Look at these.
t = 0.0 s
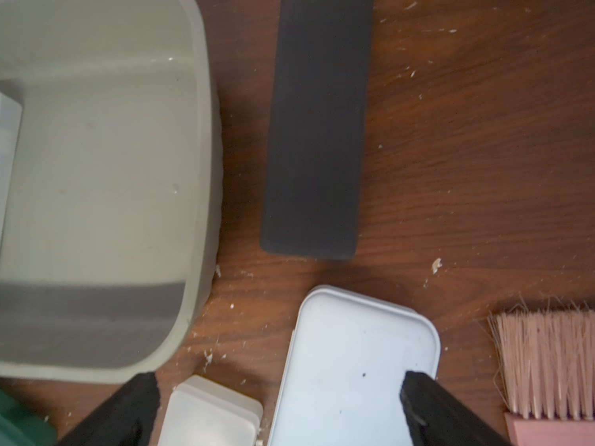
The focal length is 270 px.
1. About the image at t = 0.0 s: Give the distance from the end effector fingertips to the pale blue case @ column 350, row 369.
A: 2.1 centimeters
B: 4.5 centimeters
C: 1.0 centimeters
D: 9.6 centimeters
D
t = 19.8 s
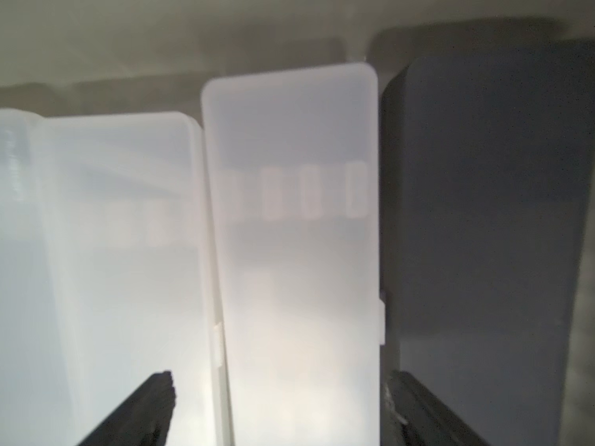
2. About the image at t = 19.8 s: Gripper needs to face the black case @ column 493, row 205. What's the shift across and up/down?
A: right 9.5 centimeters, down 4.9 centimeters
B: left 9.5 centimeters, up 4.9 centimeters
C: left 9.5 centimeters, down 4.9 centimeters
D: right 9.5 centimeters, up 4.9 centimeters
D
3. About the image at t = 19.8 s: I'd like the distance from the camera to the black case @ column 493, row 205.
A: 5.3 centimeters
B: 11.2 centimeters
B
